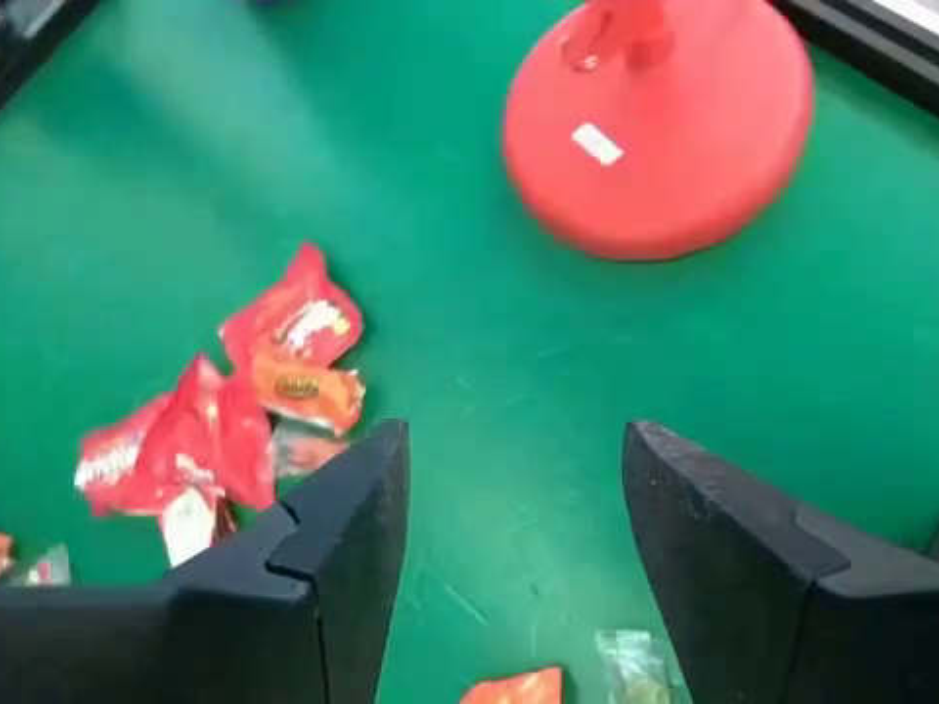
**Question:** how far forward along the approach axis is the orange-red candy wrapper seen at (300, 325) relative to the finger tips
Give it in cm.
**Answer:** 24.4 cm.

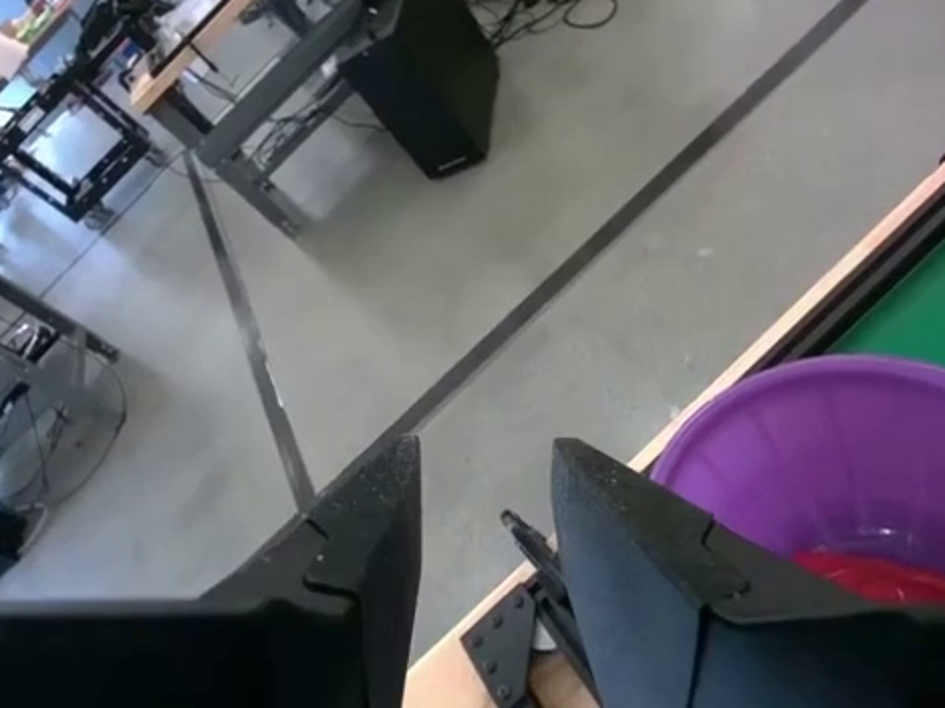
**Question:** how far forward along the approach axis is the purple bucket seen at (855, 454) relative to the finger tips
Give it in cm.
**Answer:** 19.5 cm.

